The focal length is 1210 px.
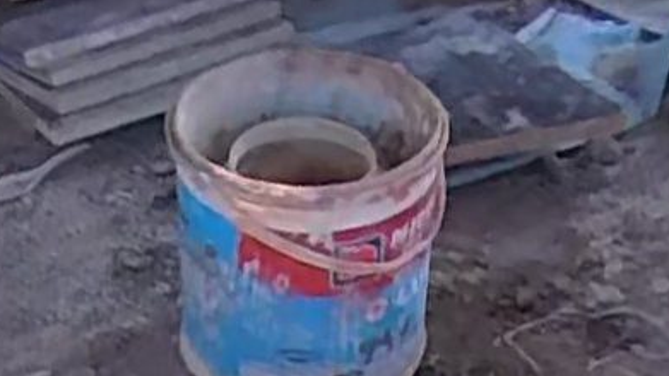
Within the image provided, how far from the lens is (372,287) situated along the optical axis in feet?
2.534

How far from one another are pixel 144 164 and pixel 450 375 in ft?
1.121

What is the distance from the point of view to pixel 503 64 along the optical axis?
3.749ft

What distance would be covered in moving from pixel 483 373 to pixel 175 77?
0.400 metres

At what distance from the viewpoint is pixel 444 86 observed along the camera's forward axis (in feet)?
3.620

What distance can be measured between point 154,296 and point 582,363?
1.041 feet

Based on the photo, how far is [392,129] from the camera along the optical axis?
2.783ft

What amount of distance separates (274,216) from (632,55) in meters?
0.641

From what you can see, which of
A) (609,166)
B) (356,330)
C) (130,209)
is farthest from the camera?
(609,166)

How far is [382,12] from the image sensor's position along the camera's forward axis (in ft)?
4.334

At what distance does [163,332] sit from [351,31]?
1.693 ft

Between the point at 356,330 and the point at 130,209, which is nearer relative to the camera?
the point at 356,330

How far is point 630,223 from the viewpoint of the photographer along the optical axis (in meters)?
1.050

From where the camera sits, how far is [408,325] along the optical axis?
837mm

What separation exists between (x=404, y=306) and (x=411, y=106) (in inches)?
5.26

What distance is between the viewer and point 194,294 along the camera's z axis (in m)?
0.811

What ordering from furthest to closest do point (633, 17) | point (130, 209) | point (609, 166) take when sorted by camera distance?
1. point (633, 17)
2. point (609, 166)
3. point (130, 209)

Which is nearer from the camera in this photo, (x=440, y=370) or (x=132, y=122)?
(x=440, y=370)

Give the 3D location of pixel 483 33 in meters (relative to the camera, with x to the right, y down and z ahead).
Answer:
(0.150, -0.157, 1.245)

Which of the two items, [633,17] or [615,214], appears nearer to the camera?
[615,214]

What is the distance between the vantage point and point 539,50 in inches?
46.76

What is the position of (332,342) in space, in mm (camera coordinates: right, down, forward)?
(-1, 100, 784)

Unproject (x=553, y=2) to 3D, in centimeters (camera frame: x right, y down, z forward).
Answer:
(23.1, -19.7, 131.0)
